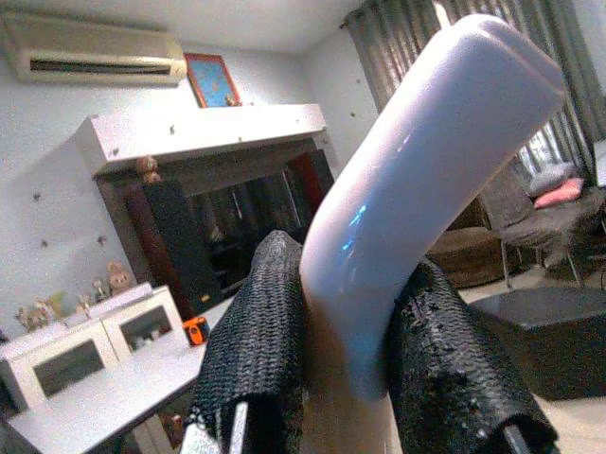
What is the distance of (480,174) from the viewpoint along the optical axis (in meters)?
0.07

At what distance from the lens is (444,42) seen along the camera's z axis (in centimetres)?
6.6

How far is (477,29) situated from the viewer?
6.1cm

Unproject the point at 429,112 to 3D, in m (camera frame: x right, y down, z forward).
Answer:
(0.021, -0.019, 0.064)

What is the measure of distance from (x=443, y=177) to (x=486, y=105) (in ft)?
0.04

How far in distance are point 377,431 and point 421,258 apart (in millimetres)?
40

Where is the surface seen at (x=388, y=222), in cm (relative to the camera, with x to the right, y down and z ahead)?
(1.5, 0.0, 6.7)

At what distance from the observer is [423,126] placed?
64 millimetres

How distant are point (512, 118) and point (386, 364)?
0.05 m

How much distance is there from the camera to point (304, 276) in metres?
0.07

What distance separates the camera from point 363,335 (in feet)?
0.23

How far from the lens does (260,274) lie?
2.73 inches

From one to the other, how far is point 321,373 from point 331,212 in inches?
1.20

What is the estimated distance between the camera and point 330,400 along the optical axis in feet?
0.25

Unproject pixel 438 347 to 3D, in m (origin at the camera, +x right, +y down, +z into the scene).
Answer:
(0.020, 0.018, 0.057)

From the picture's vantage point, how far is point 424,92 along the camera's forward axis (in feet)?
0.21

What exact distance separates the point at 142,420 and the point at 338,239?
0.99m

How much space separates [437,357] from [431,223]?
0.02 meters
